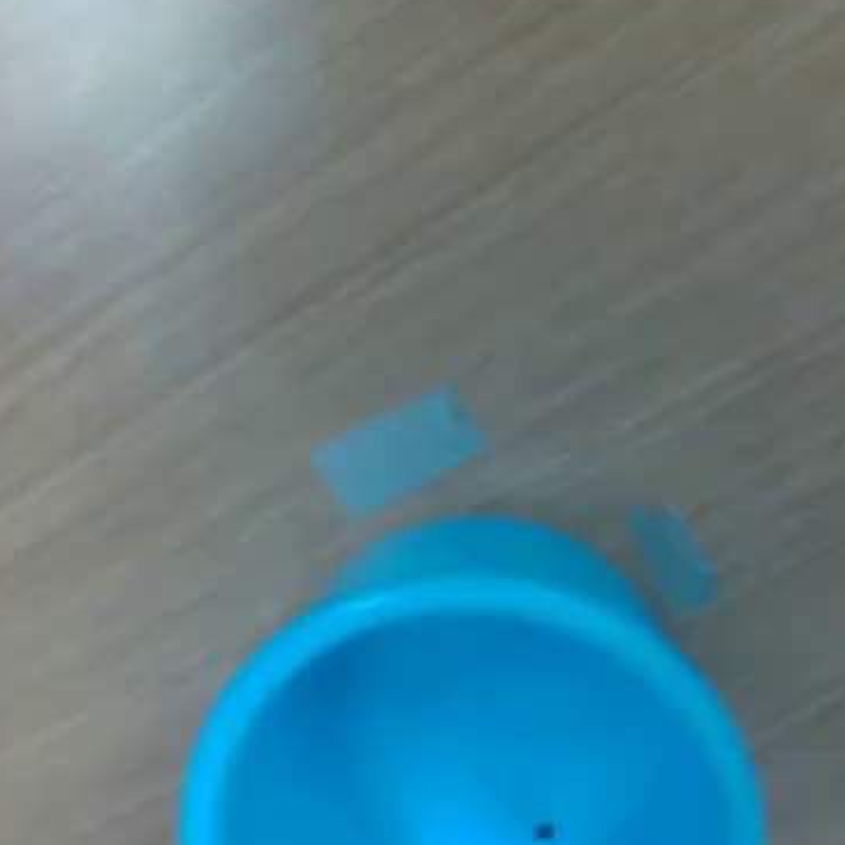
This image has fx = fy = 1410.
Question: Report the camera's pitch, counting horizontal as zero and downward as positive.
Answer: around 78 deg

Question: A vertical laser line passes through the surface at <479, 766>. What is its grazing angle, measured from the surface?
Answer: around 88 deg

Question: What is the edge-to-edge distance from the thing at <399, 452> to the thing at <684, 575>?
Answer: around 3.4 centimeters

